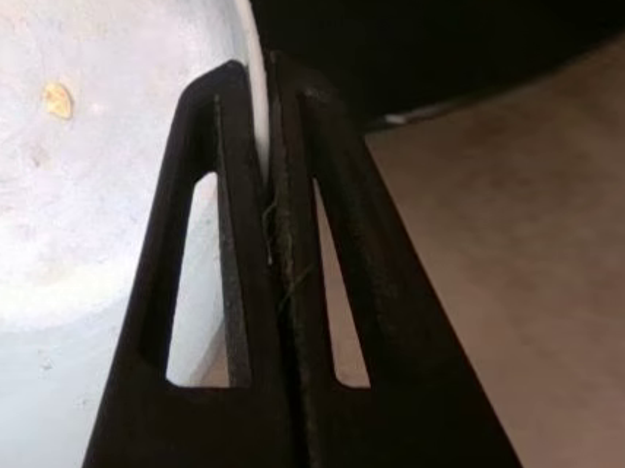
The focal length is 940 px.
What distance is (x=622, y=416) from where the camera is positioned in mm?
908

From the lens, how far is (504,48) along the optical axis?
48.4 cm

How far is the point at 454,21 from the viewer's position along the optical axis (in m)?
0.486

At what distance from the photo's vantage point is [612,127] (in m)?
0.957

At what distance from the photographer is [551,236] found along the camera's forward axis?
0.930 meters

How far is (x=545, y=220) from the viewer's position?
0.932m

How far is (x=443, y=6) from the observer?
1.599 ft

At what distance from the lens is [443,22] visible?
19.11 inches

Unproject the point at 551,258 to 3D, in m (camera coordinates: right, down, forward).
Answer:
(0.218, 0.020, 0.926)

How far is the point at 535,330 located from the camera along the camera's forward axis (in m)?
0.913
